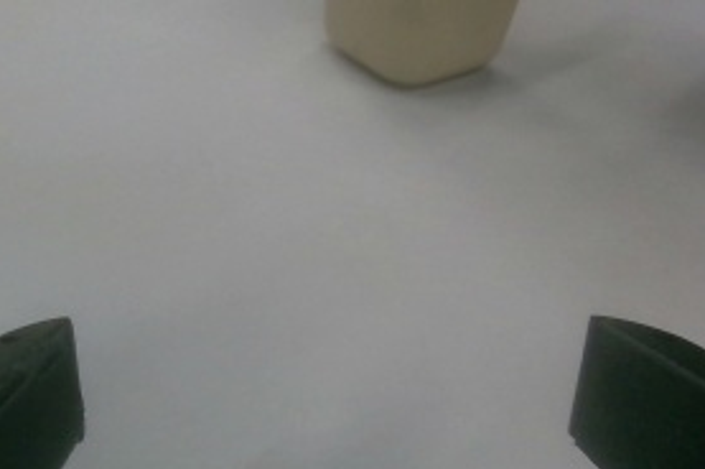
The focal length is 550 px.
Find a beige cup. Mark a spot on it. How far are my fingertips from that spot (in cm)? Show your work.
Where the fingertips would meet: at (320, 342), depth ≈ 11.4 cm
Beige cup: at (421, 42), depth ≈ 26.4 cm
Ahead = object depth − fingertip depth = 26.4 − 11.4 = 15.0 cm
Right of the fingertips ≈ 6.2 cm
Down from the fingertips ≈ -13.4 cm
Distance = √(ahead² + right² + down²) = √(15.0² + 6.2² + (-13.4)²) = 21.0 cm
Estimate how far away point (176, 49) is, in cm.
30.8
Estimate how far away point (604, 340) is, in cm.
8.6
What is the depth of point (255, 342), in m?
0.175
